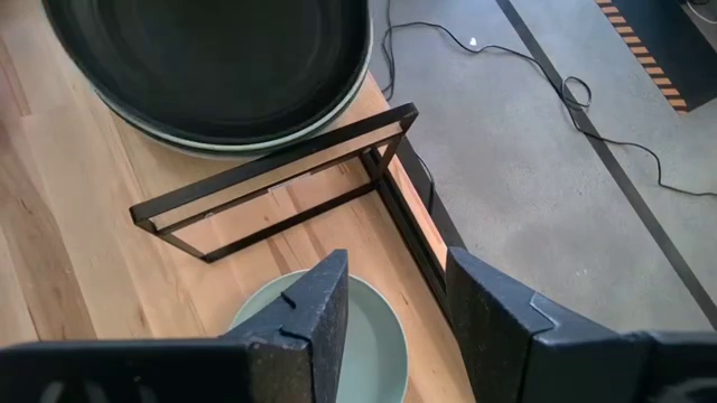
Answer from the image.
In the depth comparison of the surface at (21, 95) and the surface at (428, 163), the closer one is the surface at (21, 95).
Of the pair the surface at (389, 124) and the surface at (652, 211), the one farther out is the surface at (652, 211).
Between the surface at (291, 93) and the surface at (440, 53), the one that lies farther from the camera is the surface at (440, 53).
